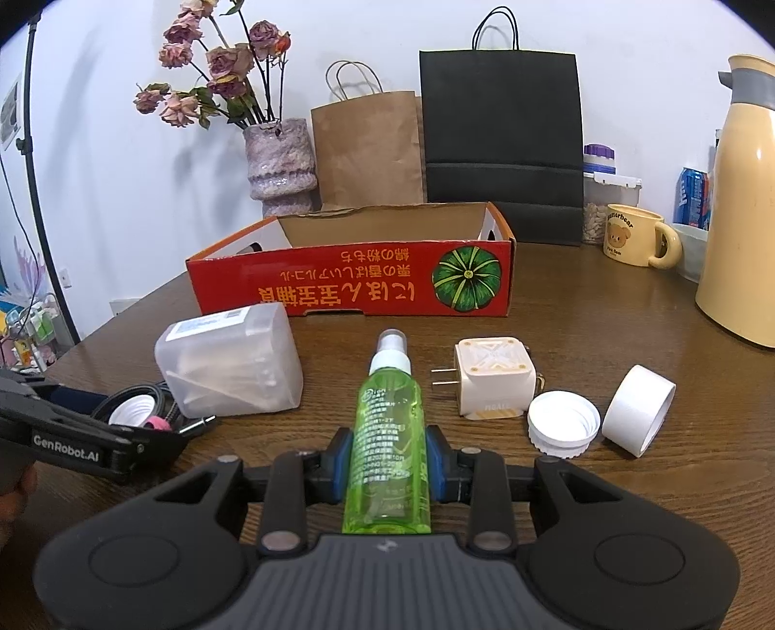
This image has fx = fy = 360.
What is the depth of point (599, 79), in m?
0.433
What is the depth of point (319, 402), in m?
0.231
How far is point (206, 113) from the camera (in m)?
0.497
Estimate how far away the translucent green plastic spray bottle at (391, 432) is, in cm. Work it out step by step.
True size ≈ 2.5 cm
Edge pixels: (353, 432), (425, 432)
Size in pixels = 425 - 353 = 72 px
Distance = focal length × true size / size in pixels = 360 × 2.5 / 72 = 12.5 cm
